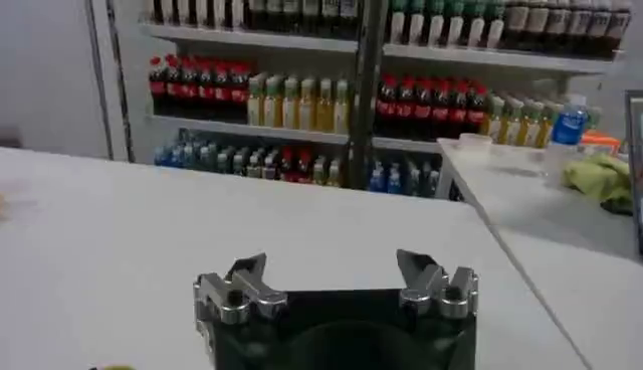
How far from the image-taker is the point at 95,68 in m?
1.996

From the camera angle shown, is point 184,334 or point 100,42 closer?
point 184,334

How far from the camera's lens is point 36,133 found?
2.203m

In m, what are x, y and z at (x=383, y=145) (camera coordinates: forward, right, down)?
(1.356, 0.236, -0.187)

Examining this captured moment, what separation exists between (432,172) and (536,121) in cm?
44.1

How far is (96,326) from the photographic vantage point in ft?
1.025

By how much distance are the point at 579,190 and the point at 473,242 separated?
0.477 m

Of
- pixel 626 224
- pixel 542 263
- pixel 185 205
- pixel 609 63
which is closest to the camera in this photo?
pixel 542 263

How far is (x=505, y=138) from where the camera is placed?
1339mm

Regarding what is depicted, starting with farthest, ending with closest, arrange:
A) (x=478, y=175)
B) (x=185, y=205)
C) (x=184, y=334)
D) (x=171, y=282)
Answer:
(x=478, y=175) > (x=185, y=205) > (x=171, y=282) > (x=184, y=334)

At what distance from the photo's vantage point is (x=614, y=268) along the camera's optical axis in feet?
1.594

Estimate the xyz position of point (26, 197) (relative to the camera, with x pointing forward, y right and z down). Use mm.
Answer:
(530, -481, 10)

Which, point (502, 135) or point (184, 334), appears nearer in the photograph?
point (184, 334)

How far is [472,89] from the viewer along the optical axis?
52.56 inches

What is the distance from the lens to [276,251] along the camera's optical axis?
454 millimetres

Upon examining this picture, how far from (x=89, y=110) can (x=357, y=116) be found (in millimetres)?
1840

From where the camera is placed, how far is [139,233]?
0.464 meters

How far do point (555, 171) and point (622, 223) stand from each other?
8.59 inches

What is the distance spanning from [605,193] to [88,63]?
99.94 inches

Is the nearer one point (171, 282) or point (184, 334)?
point (184, 334)

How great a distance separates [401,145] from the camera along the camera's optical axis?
1.356 meters

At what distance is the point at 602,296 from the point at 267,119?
4.025 feet

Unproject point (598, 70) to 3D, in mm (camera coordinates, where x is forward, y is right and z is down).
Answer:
(1254, 1040, -458)
